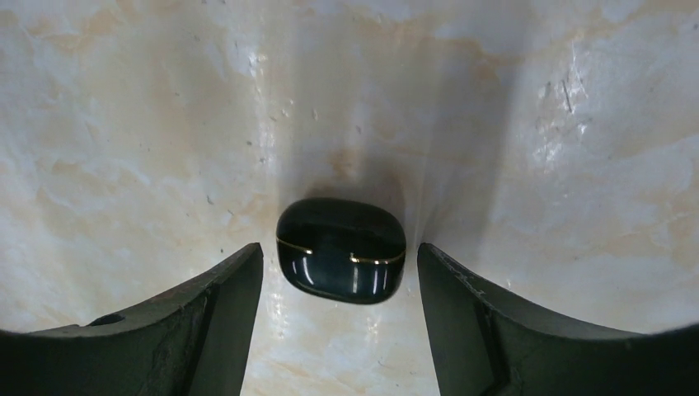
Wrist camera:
The width across the closed charging case works out to 2 inches.
